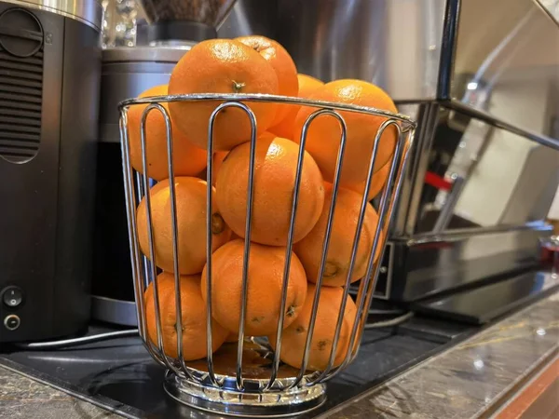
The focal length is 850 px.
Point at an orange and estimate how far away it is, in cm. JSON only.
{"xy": [221, 79], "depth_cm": 57.8}
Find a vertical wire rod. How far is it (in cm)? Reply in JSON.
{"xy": [248, 236], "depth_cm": 57.0}
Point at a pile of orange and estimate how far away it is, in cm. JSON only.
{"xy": [267, 201], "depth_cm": 57.6}
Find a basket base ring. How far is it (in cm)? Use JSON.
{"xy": [243, 398], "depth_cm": 61.4}
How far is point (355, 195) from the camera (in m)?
0.633
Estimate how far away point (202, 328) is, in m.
0.614
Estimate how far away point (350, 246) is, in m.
0.618
